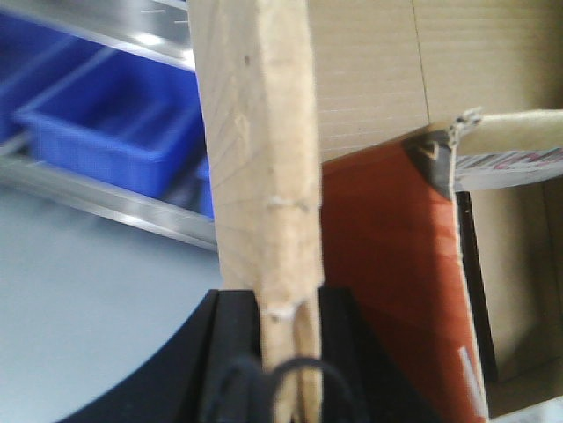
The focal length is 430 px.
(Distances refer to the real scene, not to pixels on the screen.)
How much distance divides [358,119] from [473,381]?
0.19 metres

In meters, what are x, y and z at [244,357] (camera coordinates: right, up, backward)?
(-0.005, -0.030, -0.080)

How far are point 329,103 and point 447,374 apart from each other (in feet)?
0.61

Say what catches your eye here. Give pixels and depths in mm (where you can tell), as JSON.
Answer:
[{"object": "thin black cable", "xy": [274, 371]}, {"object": "pale cardboard panel", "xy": [265, 132], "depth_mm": 80}, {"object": "cardboard box", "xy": [369, 71], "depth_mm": 287}, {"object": "orange-brown sheet", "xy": [387, 248], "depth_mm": 153}]

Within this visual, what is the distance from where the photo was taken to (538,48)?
1.026 ft

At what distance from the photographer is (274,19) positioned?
0.247ft

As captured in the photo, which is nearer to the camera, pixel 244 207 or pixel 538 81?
pixel 244 207

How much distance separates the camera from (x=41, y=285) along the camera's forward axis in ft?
3.68

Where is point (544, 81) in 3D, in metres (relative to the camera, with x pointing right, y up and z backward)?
(0.194, 0.079, -0.312)

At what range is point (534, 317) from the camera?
29.8 cm

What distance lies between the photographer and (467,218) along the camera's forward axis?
30.2 cm

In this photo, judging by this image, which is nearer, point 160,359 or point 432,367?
point 160,359

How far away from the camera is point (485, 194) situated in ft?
0.99

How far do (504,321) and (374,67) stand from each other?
0.621 ft

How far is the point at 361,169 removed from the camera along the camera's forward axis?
6.57 inches

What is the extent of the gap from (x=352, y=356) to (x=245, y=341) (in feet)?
0.07

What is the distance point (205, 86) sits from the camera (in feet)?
0.54

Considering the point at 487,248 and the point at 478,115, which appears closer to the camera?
the point at 478,115
